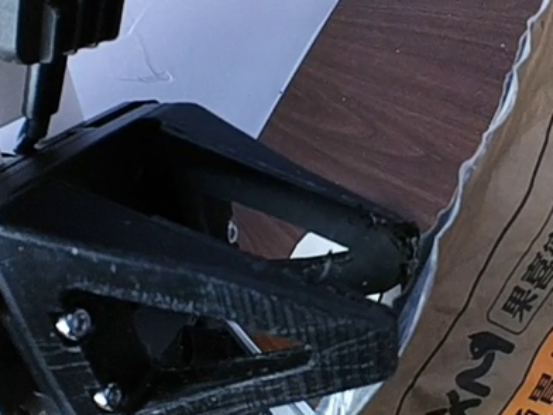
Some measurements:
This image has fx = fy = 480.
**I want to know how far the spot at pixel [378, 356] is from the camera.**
Estimated at 8.4 centimeters.

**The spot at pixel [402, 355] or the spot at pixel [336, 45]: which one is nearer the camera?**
The spot at pixel [402, 355] is closest.

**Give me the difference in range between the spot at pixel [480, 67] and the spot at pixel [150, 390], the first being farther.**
Roughly 33.2 centimeters.

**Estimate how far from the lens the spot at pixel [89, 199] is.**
Maybe 9.1 centimeters.

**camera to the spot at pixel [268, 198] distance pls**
Maybe 12.2 centimeters.

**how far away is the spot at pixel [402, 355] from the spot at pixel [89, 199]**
Approximately 7.6 centimeters.

